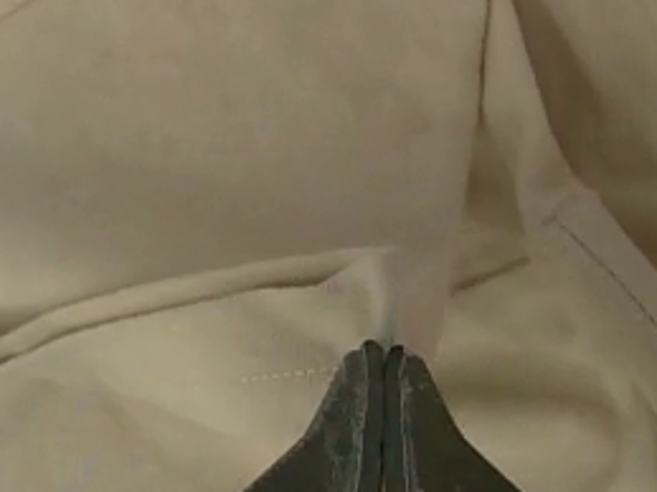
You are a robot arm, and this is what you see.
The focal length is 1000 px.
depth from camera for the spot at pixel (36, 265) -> 26 cm
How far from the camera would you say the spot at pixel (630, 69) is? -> 21 cm
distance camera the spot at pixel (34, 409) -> 29 cm
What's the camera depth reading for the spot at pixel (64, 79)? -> 26 cm
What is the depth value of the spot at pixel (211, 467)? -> 26 cm
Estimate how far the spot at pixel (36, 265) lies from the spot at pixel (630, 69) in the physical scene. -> 15 cm
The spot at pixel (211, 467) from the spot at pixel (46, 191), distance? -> 8 cm
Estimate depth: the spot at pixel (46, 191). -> 26 cm
